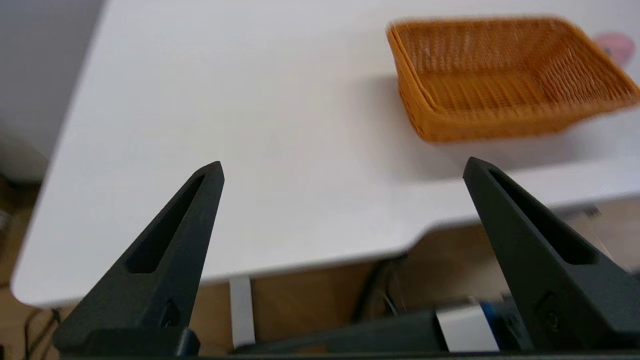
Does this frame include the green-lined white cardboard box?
no

